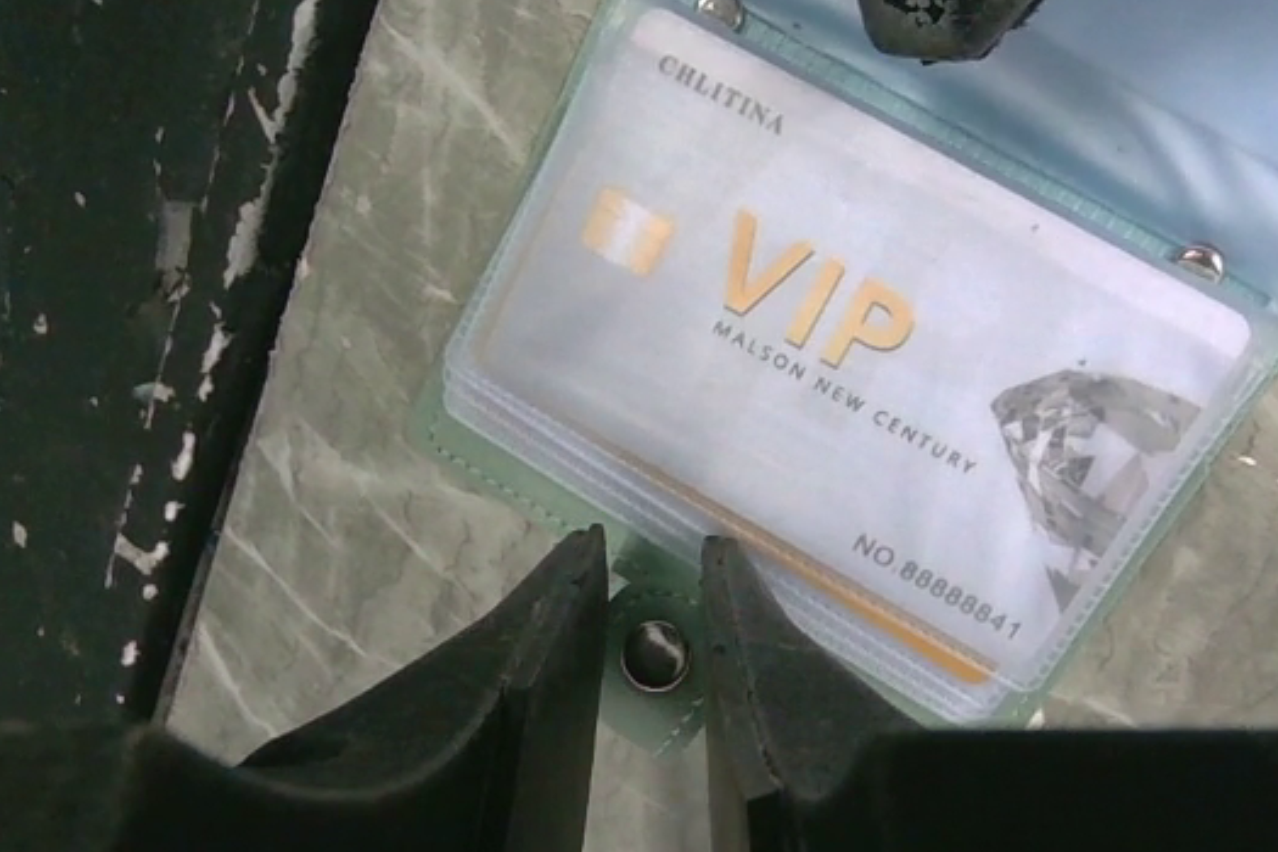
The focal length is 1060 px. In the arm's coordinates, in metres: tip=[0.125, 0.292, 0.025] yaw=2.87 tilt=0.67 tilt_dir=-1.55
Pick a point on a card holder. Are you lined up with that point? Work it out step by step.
Card holder: pixel (894, 305)
Going straight down, the gripper lands at: (662, 541)
Offset right in the picture ≈ 0.033 m
Offset up in the picture ≈ 0.035 m
Picture right, in the arm's axes = (cos(yaw), sin(yaw)) = (cos(2.87), sin(2.87)) = (-0.963, 0.268)
Picture up, in the arm's axes = (-sin(yaw), cos(yaw)) = (-0.268, -0.963)
Move = offset right × picture right + offset up × picture up = 0.033 × (-0.963, 0.268) + 0.035 × (-0.268, -0.963) = (-0.041, -0.025) m
Target = tip + move = (0.125, 0.292) + (-0.041, -0.025) = (0.084, 0.267) m
Distance to move = √((-0.041)² + (-0.025)²) = 0.048 m
Lined up (within 0.02 m)? 0.048 ≥ 0.02, so no
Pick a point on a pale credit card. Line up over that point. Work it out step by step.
Pale credit card: pixel (802, 324)
Going straight down, the gripper lands at: (662, 541)
Offset right in the picture ≈ 0.021 m
Offset up in the picture ≈ 0.033 m
Picture right, in the arm's axes = (cos(yaw), sin(yaw)) = (cos(2.87), sin(2.87)) = (-0.963, 0.268)
Picture up, in the arm's axes = (-sin(yaw), cos(yaw)) = (-0.268, -0.963)
Move = offset right × picture right + offset up × picture up = 0.021 × (-0.963, 0.268) + 0.033 × (-0.268, -0.963) = (-0.029, -0.026) m
Target = tip + move = (0.125, 0.292) + (-0.029, -0.026) = (0.096, 0.266) m
Distance to move = √((-0.029)² + (-0.026)²) = 0.039 m
Lined up before moving (within 0.02 m)? 0.039 ≥ 0.02, so no
